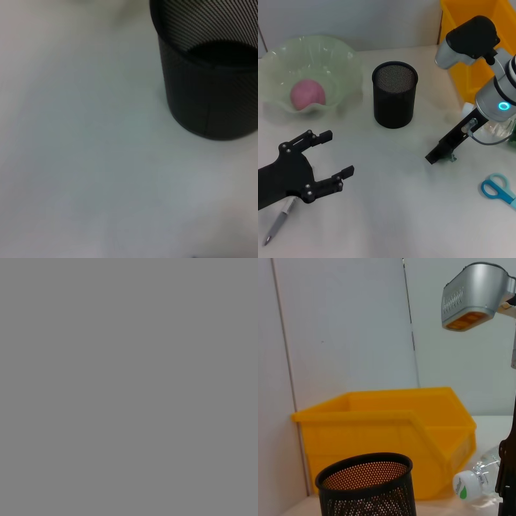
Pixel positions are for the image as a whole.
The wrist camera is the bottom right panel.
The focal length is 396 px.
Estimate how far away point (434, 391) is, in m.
0.600
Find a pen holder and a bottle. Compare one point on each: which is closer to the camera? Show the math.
Pen holder: at (366, 490), depth ≈ 30.6 cm
Bottle: at (482, 487), depth ≈ 45.1 cm
Depths: 30.6 < 45.1
Answer: pen holder
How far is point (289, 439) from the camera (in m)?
0.538
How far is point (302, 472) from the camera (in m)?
0.557
